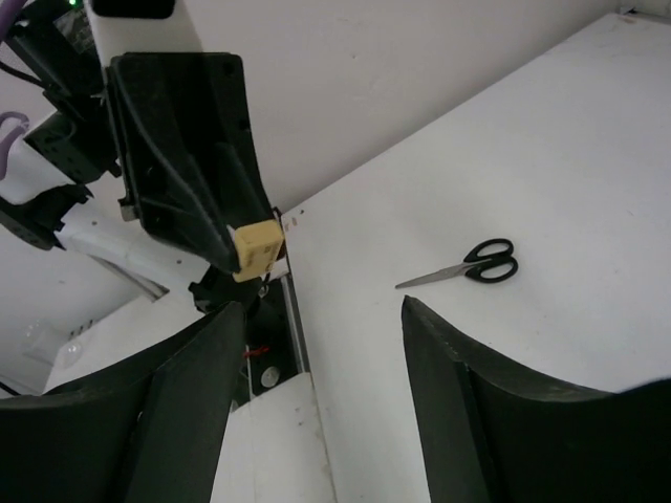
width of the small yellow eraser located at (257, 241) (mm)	21
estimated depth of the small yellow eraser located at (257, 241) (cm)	20.7
